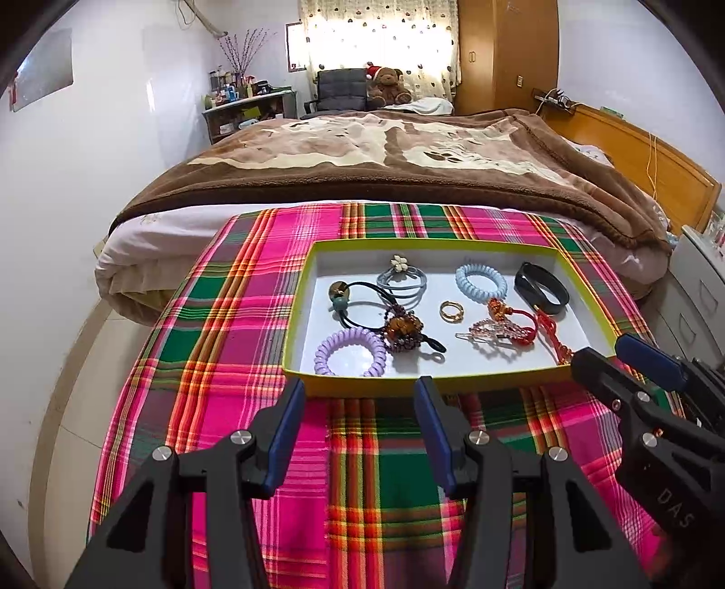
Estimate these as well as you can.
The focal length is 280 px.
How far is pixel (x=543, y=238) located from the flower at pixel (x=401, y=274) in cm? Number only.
23.2
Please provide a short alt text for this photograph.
Robot grippers face a shallow tray of hair ties and jewelry on a bright plaid cloth in a bedroom.
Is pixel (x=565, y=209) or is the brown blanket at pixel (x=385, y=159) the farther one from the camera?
brown blanket at pixel (x=385, y=159)
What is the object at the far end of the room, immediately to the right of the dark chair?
A brown teddy bear
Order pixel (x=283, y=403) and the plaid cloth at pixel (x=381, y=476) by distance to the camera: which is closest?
pixel (x=283, y=403)
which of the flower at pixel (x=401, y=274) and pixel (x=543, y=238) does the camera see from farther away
pixel (x=543, y=238)
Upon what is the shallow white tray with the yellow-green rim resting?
A colorful plaid cloth
